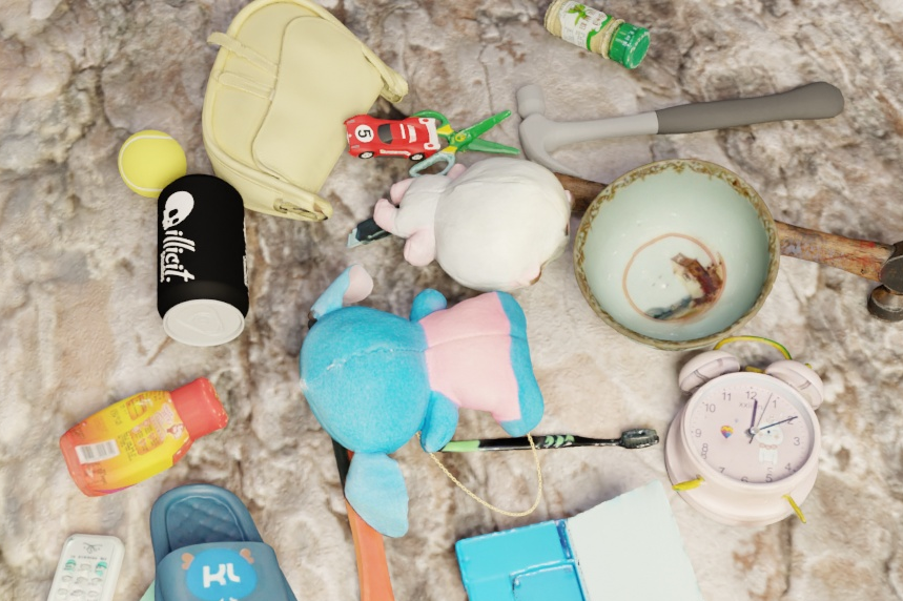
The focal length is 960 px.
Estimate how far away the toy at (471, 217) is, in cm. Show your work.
Endpoints: (372, 216), (571, 216)
Physical span ≈ 17.7 cm
Span in the image = 571 - 372 = 199 px
Distance from the camera = focal length · physical span / span in the image = 960 · 17.7 / 199 = 85.4 cm
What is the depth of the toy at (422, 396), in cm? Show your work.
Endpoints: (369, 275), (371, 527)
Physical span ≈ 19.9 cm
Span in the image = √((371 - 369)² + (527 - 275)²) = 252 px
Distance from the camera = focal length · physical span / span in the image = 960 · 19.9 / 252 = 75.8 cm
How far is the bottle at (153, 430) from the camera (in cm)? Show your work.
Endpoints: (69, 472), (218, 397)
Physical span ≈ 14.1 cm
Span in the image = √((218 - 69)² + (472 - 397)²) = 167 px
Distance from the camera = focal length · physical span / span in the image = 960 · 14.1 / 167 = 81.1 cm
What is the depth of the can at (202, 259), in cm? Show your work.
Endpoints: (203, 174), (202, 346)
Physical span ≈ 15.7 cm
Span in the image = √((203 - 202)² + (346 - 174)²) = 172 px
Distance from the camera = focal length · physical span / span in the image = 960 · 15.7 / 172 = 87.6 cm
